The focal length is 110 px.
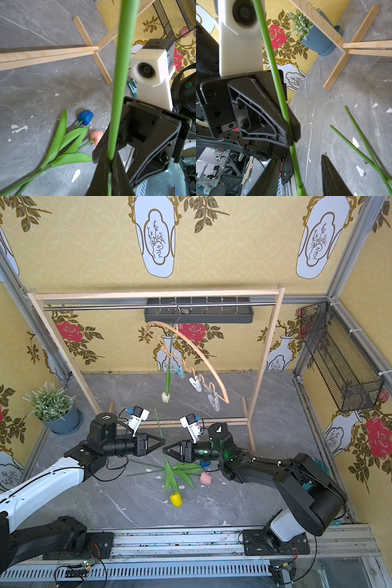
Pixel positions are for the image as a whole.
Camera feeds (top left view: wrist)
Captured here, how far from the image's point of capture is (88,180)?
0.274 m

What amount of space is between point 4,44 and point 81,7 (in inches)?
16.03

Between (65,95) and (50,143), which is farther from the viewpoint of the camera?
(65,95)

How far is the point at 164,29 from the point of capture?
53.3 cm

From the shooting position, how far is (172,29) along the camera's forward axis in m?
0.522

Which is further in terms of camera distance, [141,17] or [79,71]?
[141,17]

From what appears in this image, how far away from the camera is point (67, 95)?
30.5 centimetres

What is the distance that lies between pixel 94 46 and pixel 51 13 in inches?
6.45

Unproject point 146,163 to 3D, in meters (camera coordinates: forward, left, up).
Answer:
(0.110, -0.050, -0.063)

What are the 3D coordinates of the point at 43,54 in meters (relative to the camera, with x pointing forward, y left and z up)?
(0.245, 0.114, 0.088)

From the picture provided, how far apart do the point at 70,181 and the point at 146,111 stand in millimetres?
220

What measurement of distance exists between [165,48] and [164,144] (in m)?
0.096

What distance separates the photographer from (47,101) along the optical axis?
10.43 inches

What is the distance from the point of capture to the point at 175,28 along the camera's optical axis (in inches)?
20.33

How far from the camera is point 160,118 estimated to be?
12.8 cm

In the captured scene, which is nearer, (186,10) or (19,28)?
(19,28)

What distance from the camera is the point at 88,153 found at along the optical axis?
0.298 meters
